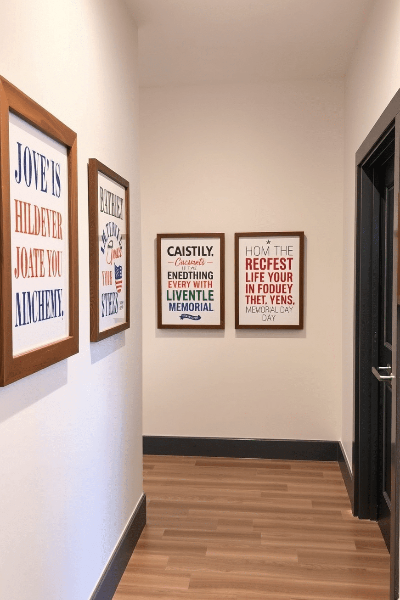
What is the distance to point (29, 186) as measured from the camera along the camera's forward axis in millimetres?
1464

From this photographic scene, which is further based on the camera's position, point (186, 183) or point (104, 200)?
point (186, 183)

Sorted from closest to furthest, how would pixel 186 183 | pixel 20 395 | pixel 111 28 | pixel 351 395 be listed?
pixel 20 395 → pixel 111 28 → pixel 351 395 → pixel 186 183

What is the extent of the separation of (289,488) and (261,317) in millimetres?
1155

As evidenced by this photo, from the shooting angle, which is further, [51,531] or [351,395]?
[351,395]

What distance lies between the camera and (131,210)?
8.84ft

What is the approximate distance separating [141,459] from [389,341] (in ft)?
4.73

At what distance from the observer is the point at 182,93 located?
3831 millimetres

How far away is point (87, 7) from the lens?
2.02 meters

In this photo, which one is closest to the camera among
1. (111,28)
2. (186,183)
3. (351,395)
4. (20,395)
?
(20,395)

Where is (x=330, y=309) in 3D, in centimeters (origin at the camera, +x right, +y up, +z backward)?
(92, -6, -383)

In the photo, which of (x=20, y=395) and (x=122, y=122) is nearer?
(x=20, y=395)

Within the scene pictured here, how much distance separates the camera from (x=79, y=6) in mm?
1921

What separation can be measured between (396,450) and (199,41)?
2384mm

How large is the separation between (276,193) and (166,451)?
203cm

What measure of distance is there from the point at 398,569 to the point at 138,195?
6.72 ft

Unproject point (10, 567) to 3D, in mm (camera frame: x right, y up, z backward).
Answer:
(-481, -680, -1397)

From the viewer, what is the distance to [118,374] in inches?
96.8

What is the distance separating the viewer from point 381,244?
296 cm

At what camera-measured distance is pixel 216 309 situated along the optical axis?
12.8 feet

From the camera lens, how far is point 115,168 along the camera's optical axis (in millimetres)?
2395

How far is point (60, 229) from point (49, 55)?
53 cm

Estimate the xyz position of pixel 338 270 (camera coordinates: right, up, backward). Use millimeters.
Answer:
(972, 210, -3803)
